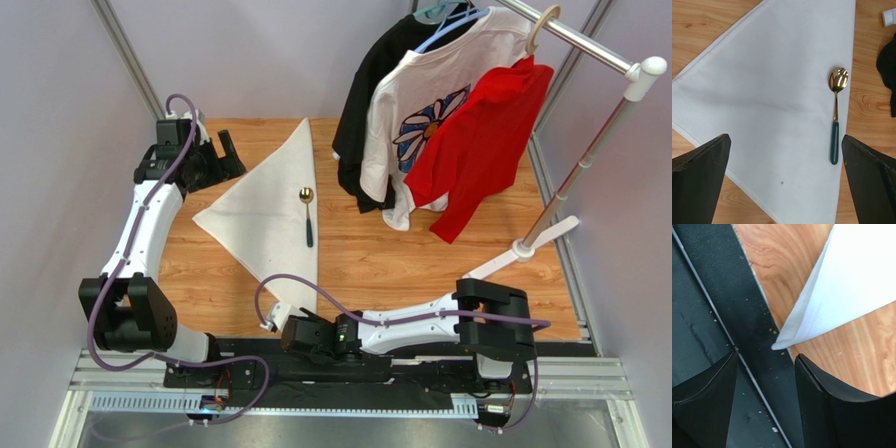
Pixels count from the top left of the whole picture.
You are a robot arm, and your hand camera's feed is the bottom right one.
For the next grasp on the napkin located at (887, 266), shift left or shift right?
I'd say right.

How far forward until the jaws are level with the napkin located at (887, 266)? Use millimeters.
51 mm.

